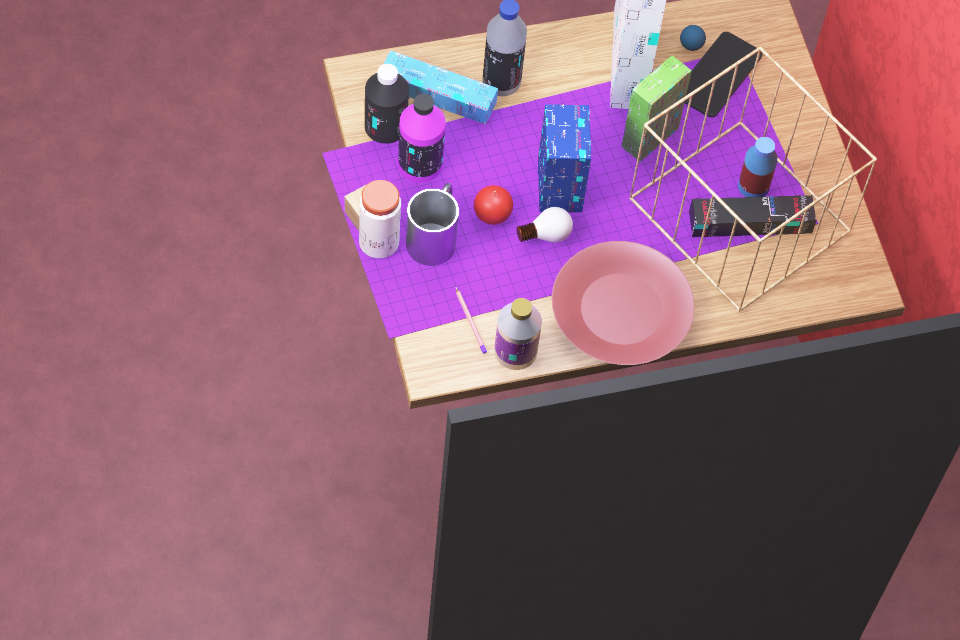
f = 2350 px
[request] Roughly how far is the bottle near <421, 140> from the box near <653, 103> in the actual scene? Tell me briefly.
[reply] Close to 35cm.
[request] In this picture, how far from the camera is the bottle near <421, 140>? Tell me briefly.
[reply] Depth: 352cm.
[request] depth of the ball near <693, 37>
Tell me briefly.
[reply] 374cm or so.
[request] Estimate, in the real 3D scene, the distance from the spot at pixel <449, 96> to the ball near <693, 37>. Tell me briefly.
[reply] Around 41cm.
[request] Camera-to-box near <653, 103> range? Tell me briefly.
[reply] 353cm from the camera.
